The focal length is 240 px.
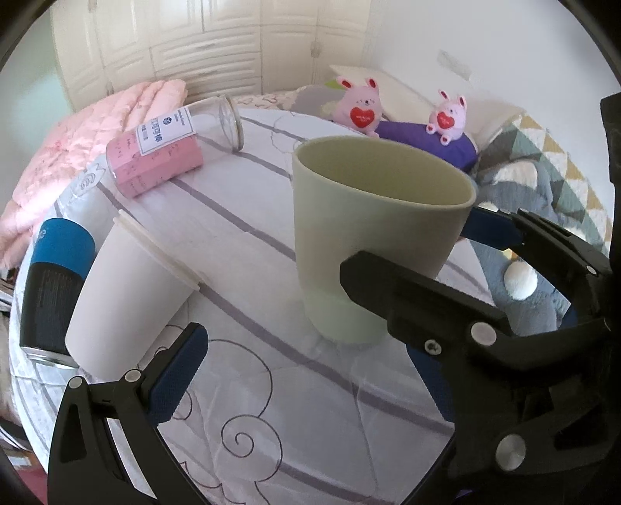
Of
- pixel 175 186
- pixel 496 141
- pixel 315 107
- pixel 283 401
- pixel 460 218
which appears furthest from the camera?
pixel 315 107

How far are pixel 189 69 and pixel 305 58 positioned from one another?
84.3cm

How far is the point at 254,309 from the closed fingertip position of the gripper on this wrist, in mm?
40

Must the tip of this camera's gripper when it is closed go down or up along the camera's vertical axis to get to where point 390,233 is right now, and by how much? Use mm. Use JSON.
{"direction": "up", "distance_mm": 41}

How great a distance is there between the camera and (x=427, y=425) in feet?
0.376

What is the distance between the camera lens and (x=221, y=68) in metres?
1.239

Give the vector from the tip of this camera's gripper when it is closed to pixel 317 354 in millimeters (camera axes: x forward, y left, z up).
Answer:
(10, -8, -27)

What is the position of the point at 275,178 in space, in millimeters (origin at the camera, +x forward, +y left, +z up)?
(216, 28, 72)

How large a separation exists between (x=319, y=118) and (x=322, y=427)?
33.0 centimetres

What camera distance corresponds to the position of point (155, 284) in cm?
10.7

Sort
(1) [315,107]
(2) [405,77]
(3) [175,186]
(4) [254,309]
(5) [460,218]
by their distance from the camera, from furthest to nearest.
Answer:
(2) [405,77] > (1) [315,107] > (3) [175,186] > (4) [254,309] > (5) [460,218]

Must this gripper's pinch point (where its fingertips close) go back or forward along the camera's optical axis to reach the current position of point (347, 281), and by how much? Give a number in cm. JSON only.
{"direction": "back", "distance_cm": 5.8}

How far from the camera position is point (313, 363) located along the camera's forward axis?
13.8 cm

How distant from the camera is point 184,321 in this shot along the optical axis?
5.65 inches

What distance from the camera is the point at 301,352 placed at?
0.462 feet

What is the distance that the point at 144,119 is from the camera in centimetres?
69.6

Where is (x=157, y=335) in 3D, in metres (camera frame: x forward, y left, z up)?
(0.123, 0.092, -0.050)

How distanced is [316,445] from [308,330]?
0.076 m

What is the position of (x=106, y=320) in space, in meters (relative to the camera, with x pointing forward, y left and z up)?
(0.093, 0.108, -0.035)

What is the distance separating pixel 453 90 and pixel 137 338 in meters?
1.370

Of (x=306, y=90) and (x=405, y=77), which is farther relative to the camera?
(x=405, y=77)

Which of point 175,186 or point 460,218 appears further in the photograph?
point 175,186

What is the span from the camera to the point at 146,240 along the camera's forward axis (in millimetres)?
99

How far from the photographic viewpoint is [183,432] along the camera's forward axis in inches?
4.13

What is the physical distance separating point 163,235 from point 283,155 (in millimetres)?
142

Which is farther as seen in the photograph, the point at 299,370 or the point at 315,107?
the point at 315,107

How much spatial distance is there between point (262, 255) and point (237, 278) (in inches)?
0.98
